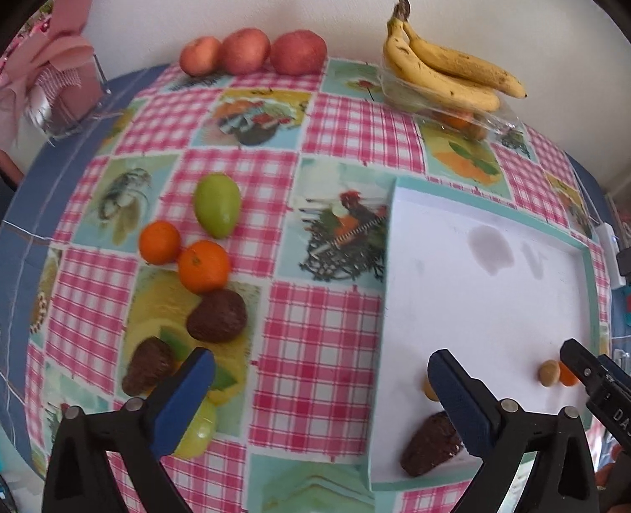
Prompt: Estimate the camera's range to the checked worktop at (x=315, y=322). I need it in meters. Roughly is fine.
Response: 0.18 meters

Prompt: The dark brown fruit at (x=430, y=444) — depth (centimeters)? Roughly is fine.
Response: 12 centimeters

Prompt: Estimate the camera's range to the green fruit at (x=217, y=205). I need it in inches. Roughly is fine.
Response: 7 inches

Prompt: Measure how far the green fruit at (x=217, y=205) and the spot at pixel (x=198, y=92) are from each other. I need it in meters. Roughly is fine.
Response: 0.23 meters

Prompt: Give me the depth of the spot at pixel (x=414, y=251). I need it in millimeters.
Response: 199 millimeters

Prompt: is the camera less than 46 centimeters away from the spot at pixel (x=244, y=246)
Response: Yes

